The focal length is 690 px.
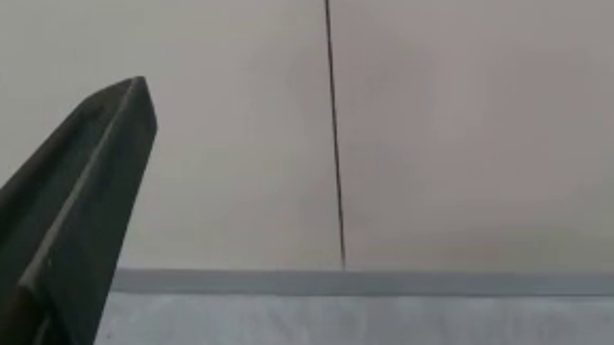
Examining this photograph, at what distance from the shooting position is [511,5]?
21.98 inches

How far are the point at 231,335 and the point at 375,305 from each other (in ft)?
0.610

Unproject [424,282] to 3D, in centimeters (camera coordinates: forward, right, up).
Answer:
(88.7, 15.1, -14.1)

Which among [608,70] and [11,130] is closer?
[608,70]

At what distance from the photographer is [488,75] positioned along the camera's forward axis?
60.7cm

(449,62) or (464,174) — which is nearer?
(449,62)

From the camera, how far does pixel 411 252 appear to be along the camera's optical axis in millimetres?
774

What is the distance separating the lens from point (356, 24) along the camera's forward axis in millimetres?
586

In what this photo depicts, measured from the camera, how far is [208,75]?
0.636m

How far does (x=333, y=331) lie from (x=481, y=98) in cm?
38.7

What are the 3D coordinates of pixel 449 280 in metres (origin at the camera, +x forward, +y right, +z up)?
(0.877, 0.182, -0.138)

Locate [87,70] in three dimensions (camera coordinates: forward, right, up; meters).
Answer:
(0.644, -0.202, 0.094)

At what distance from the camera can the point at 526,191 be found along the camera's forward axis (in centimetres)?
69.7

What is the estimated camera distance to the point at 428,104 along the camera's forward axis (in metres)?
0.635

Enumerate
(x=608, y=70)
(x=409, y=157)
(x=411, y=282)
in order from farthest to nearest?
(x=411, y=282) > (x=409, y=157) > (x=608, y=70)

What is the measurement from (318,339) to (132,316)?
244 millimetres

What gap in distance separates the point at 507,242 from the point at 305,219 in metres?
0.223

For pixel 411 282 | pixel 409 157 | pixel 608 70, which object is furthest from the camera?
pixel 411 282

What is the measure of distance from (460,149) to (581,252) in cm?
20.9

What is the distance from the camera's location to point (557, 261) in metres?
0.764

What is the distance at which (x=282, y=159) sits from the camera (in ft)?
2.290

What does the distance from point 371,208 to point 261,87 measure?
0.610 feet

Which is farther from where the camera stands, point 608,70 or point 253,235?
point 253,235
